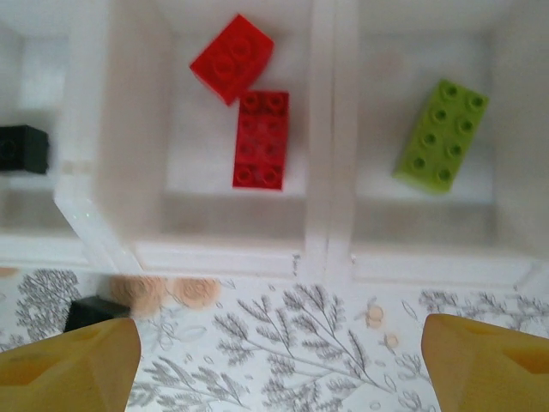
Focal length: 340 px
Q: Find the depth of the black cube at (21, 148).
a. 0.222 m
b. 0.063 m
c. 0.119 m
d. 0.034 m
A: a. 0.222 m
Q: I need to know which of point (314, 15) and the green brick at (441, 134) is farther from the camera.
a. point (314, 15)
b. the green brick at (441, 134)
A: b. the green brick at (441, 134)
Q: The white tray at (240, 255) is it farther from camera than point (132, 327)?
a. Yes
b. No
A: a. Yes
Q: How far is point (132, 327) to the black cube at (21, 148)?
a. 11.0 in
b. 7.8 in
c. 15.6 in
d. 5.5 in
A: b. 7.8 in
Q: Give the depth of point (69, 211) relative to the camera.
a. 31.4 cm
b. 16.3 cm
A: b. 16.3 cm
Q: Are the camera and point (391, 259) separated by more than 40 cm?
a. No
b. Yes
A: a. No
